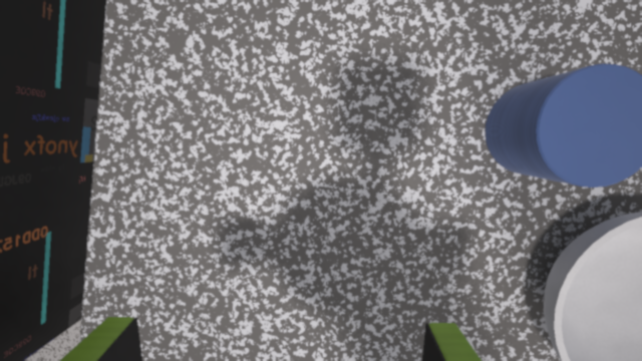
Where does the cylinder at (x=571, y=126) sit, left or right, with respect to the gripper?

right

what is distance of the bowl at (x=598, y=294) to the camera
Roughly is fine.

about 166 millimetres

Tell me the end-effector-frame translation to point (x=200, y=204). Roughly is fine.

53 millimetres left / 12 millimetres up / 90 millimetres forward

